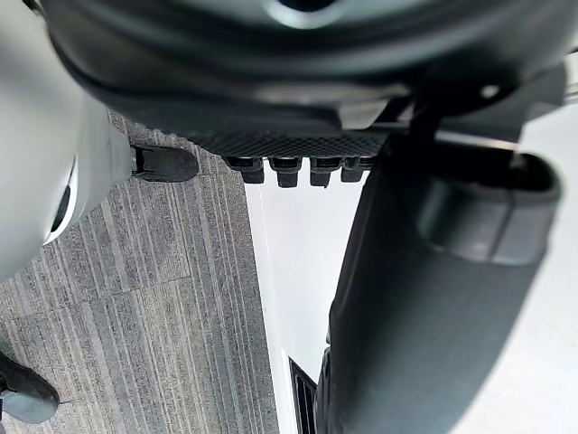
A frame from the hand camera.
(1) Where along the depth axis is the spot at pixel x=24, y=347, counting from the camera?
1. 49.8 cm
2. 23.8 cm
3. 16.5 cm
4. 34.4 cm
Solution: 1
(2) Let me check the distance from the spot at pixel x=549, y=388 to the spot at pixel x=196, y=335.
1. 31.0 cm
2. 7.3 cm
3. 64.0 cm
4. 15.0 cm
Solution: 3
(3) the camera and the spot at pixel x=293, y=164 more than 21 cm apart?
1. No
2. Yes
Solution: 1
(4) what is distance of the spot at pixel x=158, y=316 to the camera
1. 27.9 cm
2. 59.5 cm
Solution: 2
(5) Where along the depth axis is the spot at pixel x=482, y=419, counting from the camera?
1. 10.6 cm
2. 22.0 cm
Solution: 2
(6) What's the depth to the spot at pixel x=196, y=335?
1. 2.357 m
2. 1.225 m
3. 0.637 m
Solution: 3
